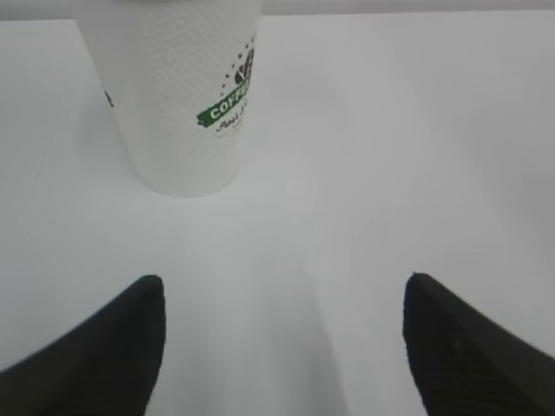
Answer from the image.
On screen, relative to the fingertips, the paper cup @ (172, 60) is higher.
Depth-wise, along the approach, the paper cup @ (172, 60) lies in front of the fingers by 6.5 centimetres.
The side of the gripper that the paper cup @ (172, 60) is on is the left.
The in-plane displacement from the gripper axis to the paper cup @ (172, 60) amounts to 4.2 centimetres left and 6.2 centimetres up.
